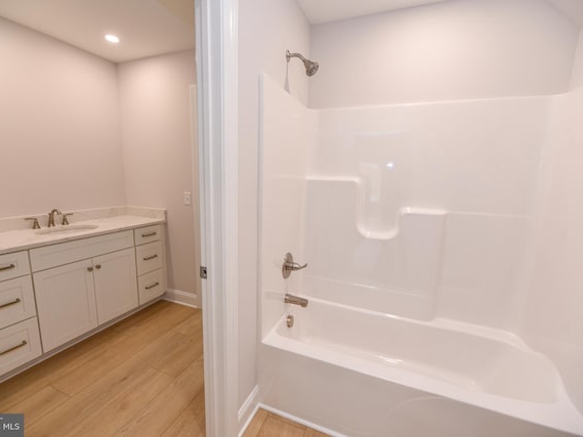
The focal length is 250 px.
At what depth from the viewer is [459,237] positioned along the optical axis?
1.66 metres

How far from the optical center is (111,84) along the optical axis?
241 centimetres

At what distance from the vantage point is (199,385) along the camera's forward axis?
158 centimetres

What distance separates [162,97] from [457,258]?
279 centimetres

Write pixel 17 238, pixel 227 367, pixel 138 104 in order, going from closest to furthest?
pixel 227 367
pixel 17 238
pixel 138 104

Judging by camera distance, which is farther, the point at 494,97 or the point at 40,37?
the point at 40,37

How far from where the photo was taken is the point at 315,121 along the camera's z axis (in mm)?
1903

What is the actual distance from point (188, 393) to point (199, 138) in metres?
1.53

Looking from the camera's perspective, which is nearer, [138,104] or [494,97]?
[494,97]

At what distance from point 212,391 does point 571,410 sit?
150 cm

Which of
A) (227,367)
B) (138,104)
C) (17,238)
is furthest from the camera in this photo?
(138,104)

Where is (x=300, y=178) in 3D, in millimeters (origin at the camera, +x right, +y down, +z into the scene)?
(61, -290, 1811)

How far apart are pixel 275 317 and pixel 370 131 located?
4.63 feet

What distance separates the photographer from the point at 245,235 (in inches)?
47.3

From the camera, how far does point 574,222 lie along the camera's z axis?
49.3 inches

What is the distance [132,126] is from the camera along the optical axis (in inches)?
98.1

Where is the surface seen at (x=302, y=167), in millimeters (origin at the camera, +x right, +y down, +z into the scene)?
(77, -377, 1840)

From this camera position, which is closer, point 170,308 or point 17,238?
point 17,238

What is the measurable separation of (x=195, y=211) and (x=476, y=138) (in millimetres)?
2242

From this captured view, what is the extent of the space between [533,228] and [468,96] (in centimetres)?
88

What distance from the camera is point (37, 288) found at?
5.11 feet

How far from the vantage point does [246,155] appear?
115 cm

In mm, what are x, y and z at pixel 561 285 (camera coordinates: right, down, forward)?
(1332, 329, 1298)
